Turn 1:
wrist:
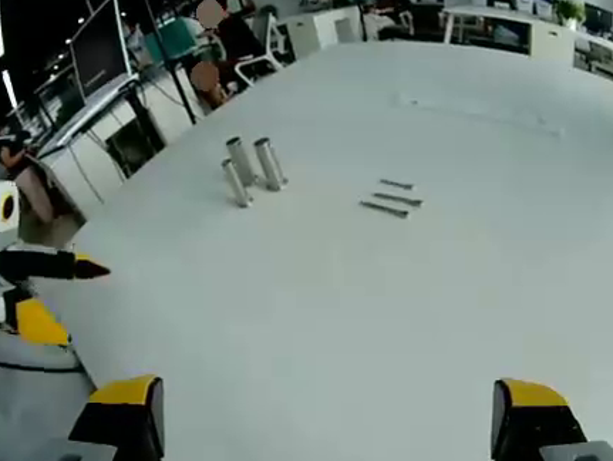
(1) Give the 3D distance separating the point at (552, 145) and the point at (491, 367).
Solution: 34.1 cm.
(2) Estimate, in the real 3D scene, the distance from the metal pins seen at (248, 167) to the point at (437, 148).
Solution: 24.2 cm.
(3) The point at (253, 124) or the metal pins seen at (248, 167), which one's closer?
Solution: The metal pins seen at (248, 167).
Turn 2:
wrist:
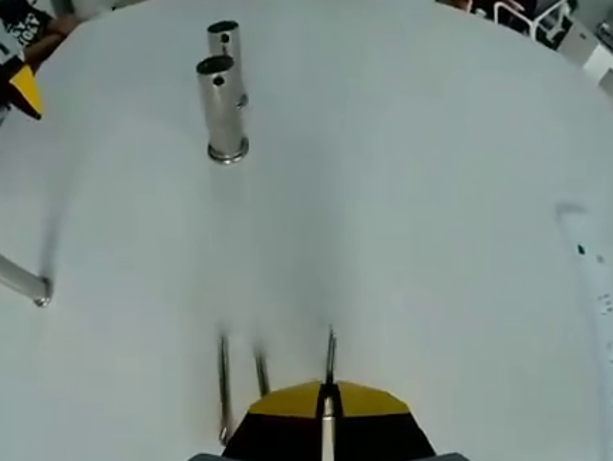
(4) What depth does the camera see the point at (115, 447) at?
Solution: 9.9 cm.
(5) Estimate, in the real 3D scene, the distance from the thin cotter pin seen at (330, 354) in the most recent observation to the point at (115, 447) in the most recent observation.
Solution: 12.5 cm.
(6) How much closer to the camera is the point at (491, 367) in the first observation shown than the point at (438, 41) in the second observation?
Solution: 14.1 cm.
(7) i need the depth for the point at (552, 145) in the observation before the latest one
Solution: 30.7 cm.
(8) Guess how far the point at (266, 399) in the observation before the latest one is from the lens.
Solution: 18.7 cm.
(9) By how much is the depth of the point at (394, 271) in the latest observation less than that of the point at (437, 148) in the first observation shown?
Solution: 19.3 cm.
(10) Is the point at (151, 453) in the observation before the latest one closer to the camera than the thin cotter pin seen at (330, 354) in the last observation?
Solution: Yes.
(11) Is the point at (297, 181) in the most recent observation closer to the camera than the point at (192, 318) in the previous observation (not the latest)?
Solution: Yes.
